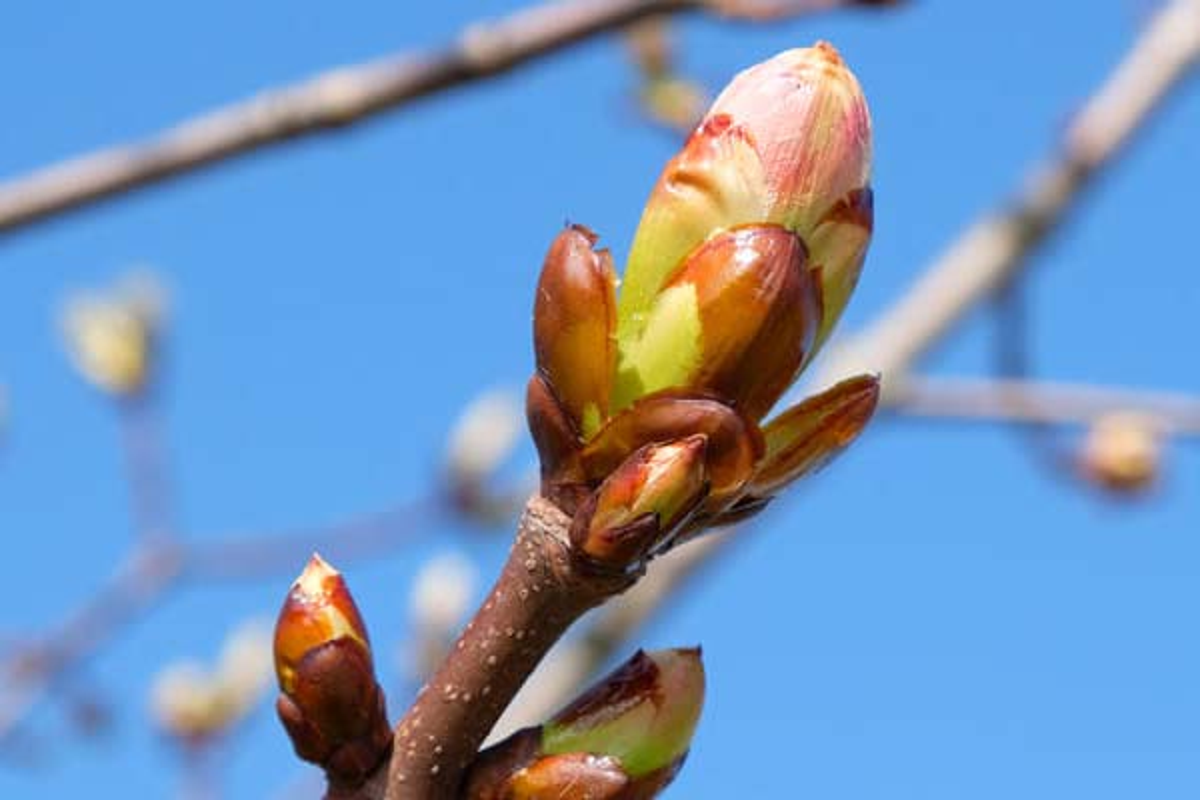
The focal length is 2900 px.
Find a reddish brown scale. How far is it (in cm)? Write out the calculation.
Position in the image: (679, 425)
Edge pixels: (597, 433), (763, 447)
Span in the image = √((763 - 597)² + (447 - 433)²) = 167 px
Actual span ≈ 1.1 cm
Distance = focal length · actual span / span in the image = 2900 · 1.1 / 167 = 19.1 cm
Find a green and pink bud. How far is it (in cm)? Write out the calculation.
Position in the image: (761, 183)
Edge pixels: (617, 395), (857, 83)
Span in the image = √((857 - 617)² + (395 - 83)²) = 394 px
Actual span ≈ 2.5 cm
Distance = focal length · actual span / span in the image = 2900 · 2.5 / 394 = 18.4 cm
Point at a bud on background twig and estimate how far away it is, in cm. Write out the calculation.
Position in the image: (329, 679)
Edge pixels: (313, 557), (351, 785)
Span in the image = √((351 - 313)² + (785 - 557)²) = 231 px
Actual span ≈ 1.6 cm
Distance = focal length · actual span / span in the image = 2900 · 1.6 / 231 = 20.1 cm
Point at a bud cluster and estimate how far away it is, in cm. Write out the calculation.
Position in the image: (707, 319)
Edge pixels: (595, 559), (835, 51)
Span in the image = √((835 - 595)² + (559 - 51)²) = 562 px
Actual span ≈ 3.6 cm
Distance = focal length · actual span / span in the image = 2900 · 3.6 / 562 = 18.6 cm
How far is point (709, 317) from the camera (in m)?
0.186
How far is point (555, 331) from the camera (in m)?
0.191
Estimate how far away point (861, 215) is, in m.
0.188
